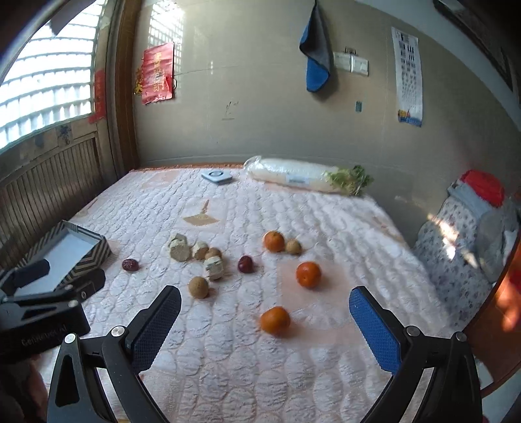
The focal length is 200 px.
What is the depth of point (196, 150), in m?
0.810
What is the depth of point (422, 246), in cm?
100.9
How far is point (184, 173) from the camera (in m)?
0.608
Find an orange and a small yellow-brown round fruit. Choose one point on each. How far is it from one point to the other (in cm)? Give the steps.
Orange: at (308, 273), depth: about 24.1 cm
Small yellow-brown round fruit: at (198, 287), depth: about 22.6 cm
Difference across the image: about 13.5 cm
Depth difference = 24.1 - 22.6 = 1.5 cm
Straight-line distance = sqrt(difference across the image^2 + depth difference^2) = sqrt(13.5^2 + 1.5^2) = 13.6 cm
